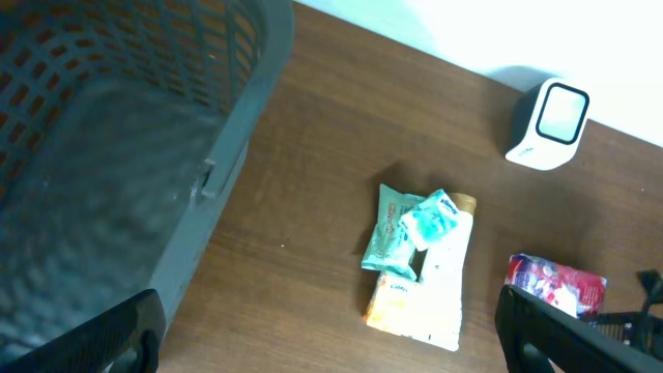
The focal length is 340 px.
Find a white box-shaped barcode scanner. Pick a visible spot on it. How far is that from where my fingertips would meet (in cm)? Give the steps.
Where the fingertips would meet: at (328, 306), depth ≈ 9.5 cm
White box-shaped barcode scanner: at (551, 108), depth ≈ 51.0 cm
Forward = object depth - fingertip depth = 51.0 - 9.5 = 41.5 cm
Right of the fingertips ≈ 33.7 cm
Down from the fingertips ≈ -15.4 cm
Straight-line distance = sqrt(forward^2 + right^2 + down^2) = sqrt(41.5^2 + 33.7^2 + (-15.4)^2) = 55.6 cm
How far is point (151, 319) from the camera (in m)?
0.090
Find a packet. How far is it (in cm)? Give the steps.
Location: (390, 252)
Edge pixels: (388, 271), (407, 194)
Size in the image = sqrt((407 - 388)^2 + (271 - 194)^2) = 79 px
Physical size ≈ 11.3 cm
Depth = focal length * physical size / size in the image = 340 * 11.3 / 79 = 48.6 cm
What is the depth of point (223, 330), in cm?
43.5
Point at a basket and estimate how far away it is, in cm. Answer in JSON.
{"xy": [139, 78], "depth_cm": 44.2}
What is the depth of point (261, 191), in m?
0.483
